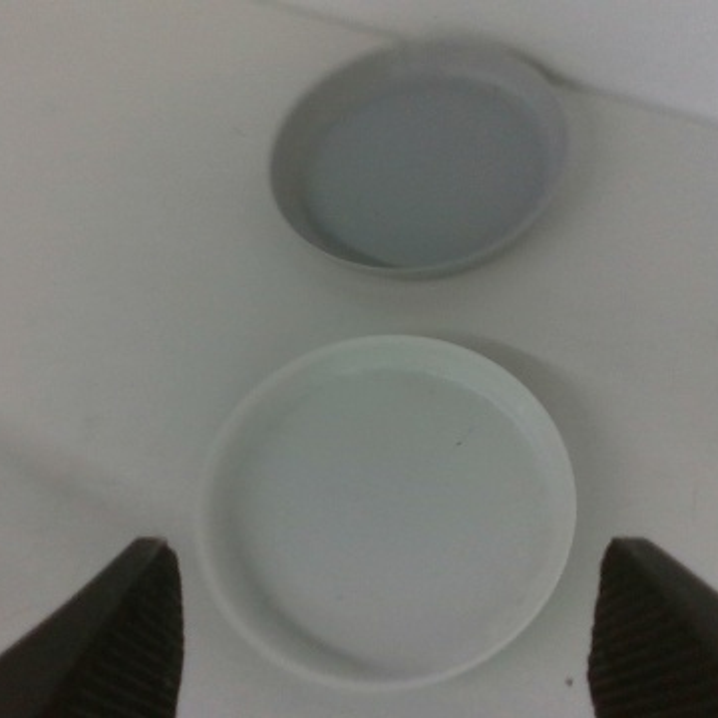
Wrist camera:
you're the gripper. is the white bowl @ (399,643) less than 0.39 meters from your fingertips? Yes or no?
Yes.
